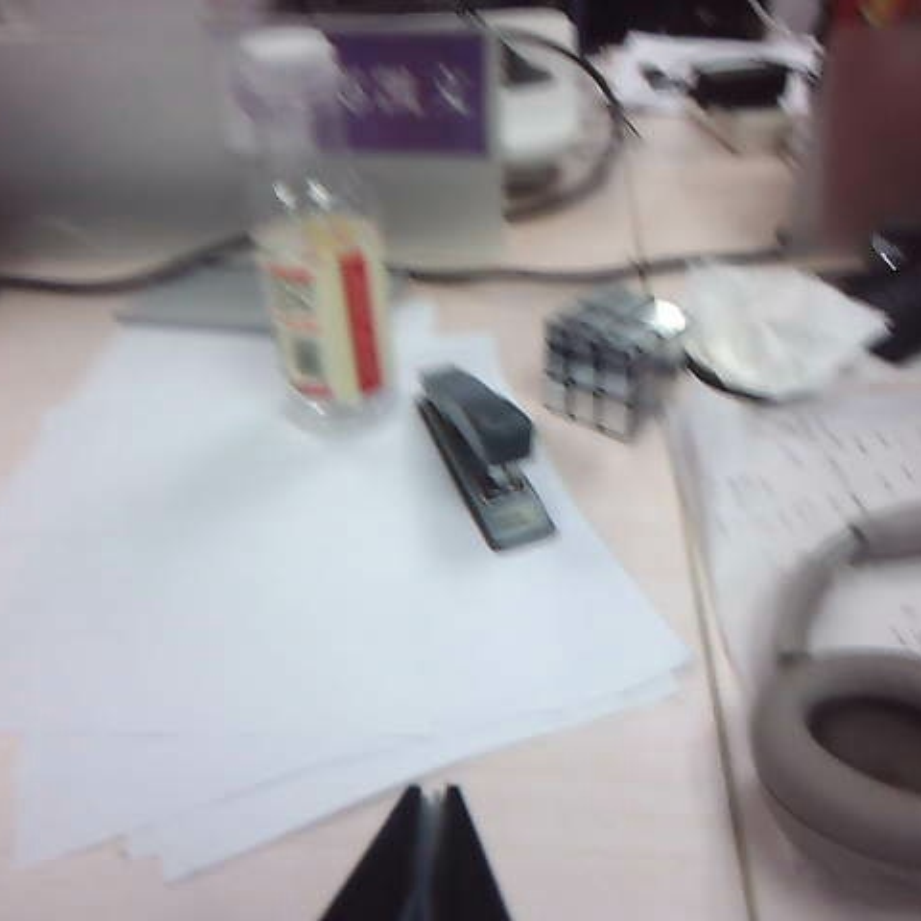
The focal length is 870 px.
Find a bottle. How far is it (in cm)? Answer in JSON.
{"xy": [319, 254], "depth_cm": 42.5}
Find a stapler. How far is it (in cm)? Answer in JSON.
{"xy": [482, 432], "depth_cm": 40.2}
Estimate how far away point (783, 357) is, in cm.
48.9
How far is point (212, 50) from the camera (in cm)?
57.2
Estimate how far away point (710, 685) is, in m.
0.353
